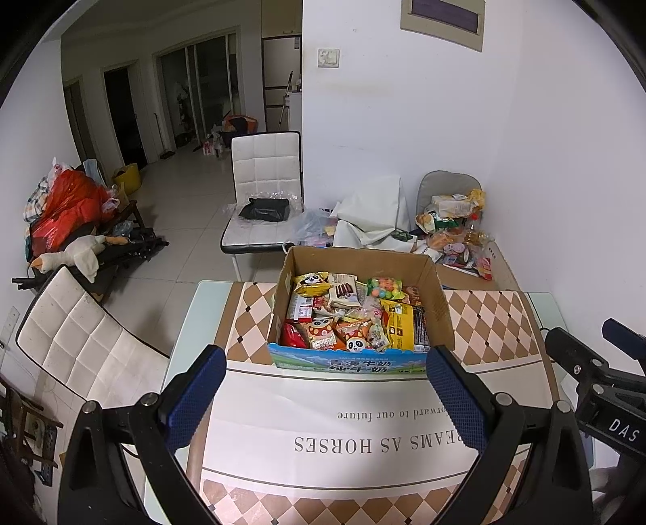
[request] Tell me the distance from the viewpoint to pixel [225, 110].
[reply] 318 centimeters
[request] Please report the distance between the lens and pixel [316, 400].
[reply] 43 centimeters
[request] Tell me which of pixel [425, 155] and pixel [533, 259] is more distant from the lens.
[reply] Pixel [425, 155]
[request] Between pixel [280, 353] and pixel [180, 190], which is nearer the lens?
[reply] Pixel [280, 353]
